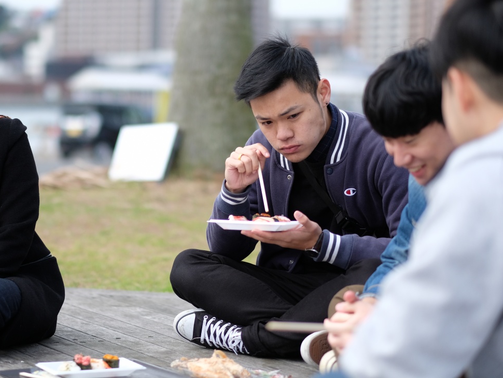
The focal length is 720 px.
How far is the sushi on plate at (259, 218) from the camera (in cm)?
257.4
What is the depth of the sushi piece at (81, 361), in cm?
241.4
